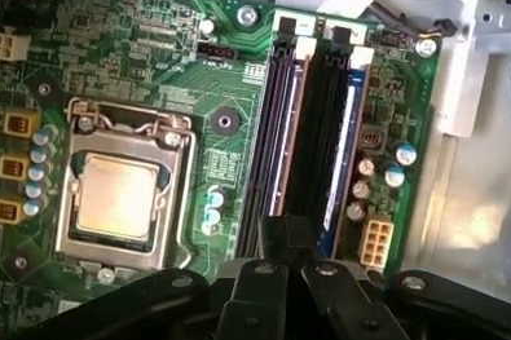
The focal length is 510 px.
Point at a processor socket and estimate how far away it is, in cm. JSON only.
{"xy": [131, 154], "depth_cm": 20.6}
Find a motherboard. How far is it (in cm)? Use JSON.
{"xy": [65, 132], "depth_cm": 20.8}
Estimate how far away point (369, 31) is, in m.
0.20
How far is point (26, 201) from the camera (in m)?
0.21
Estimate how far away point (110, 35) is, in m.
0.21
